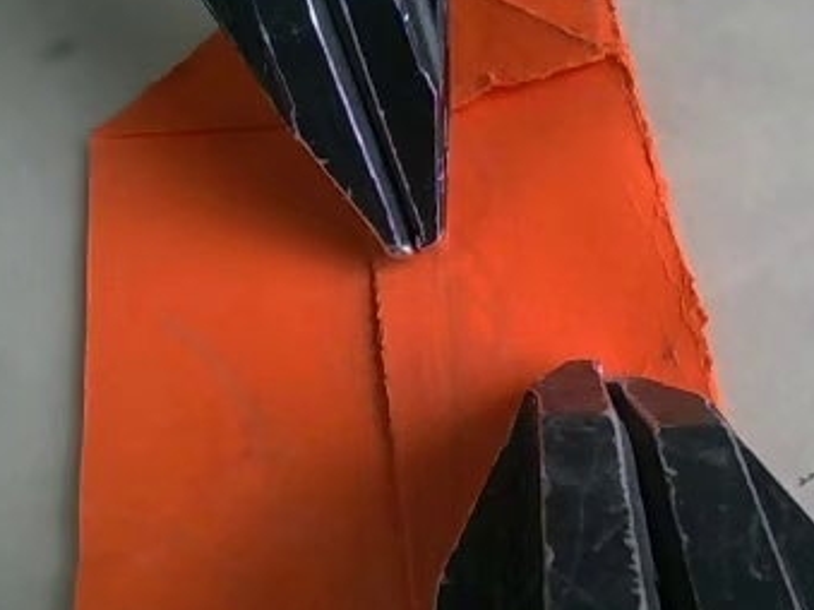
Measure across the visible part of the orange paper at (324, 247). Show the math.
Actual span ≈ 7.4 cm
Edges: (89, 239), (684, 260)
Span in pixels = √((684 - 89)² + (260 - 239)²) = 595 px
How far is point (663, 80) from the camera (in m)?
0.123
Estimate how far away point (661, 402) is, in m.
0.090
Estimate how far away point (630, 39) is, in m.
0.126
